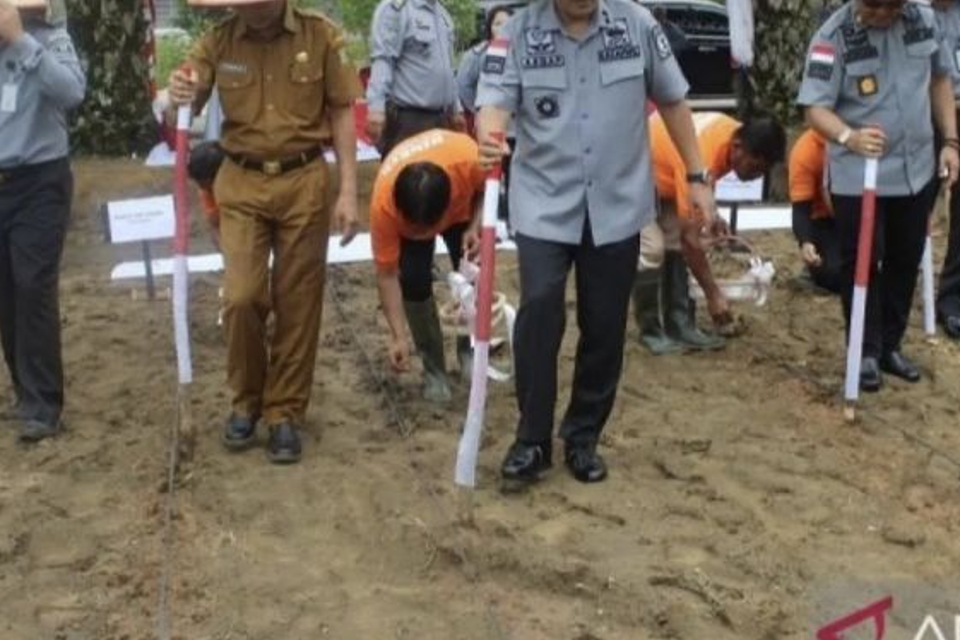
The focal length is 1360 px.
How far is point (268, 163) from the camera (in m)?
4.449
